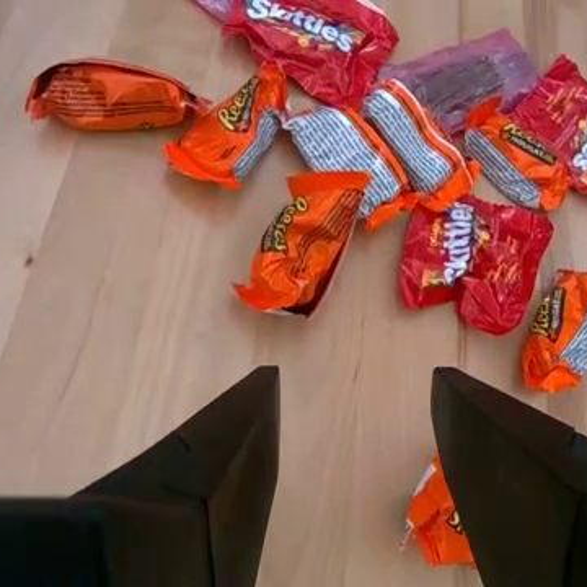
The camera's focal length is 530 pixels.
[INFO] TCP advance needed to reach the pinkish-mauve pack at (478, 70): 0.239 meters
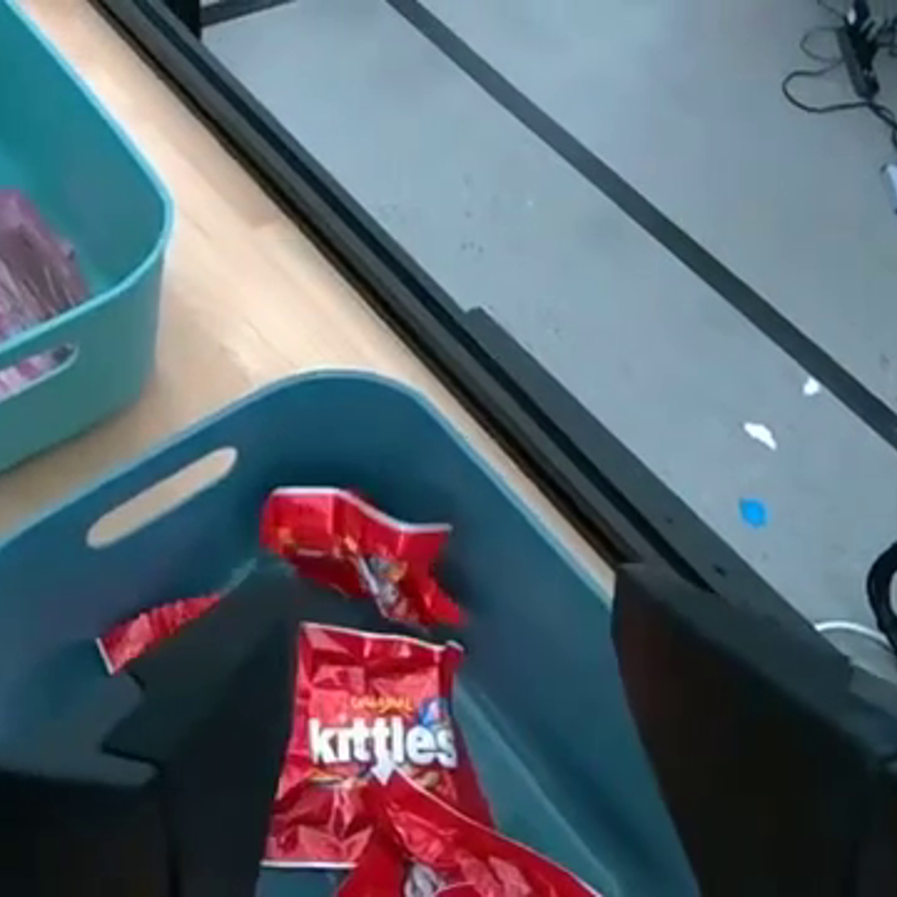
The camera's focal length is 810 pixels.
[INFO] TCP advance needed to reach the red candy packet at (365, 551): 0.128 meters
